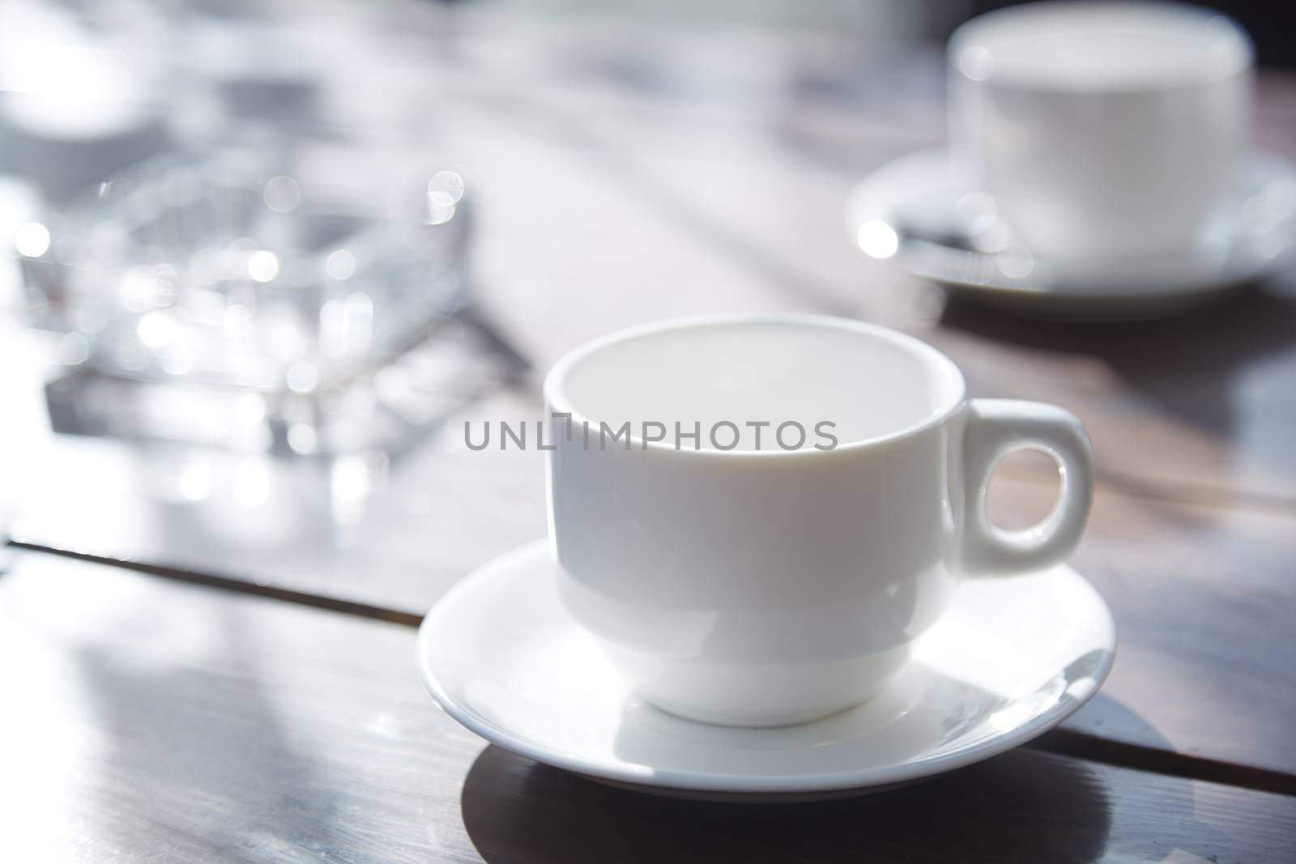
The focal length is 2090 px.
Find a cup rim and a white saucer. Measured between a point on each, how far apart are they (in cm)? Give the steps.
Cup rim: at (722, 320), depth: about 45.4 cm
White saucer: at (837, 754), depth: about 40.4 cm
Offset across the image: about 8.9 cm
Depth offset = 45.4 - 40.4 = 5.0 cm
Total distance = sqrt(offset across the image^2 + depth offset^2) = sqrt(8.9^2 + 5.0^2) = 10.2 cm
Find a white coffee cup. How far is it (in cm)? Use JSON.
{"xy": [778, 517], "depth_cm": 39.0}
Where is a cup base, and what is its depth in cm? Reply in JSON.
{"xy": [755, 687], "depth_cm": 40.4}
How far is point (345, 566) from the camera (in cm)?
49.4
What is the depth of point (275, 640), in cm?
46.3
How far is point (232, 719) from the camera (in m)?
0.43
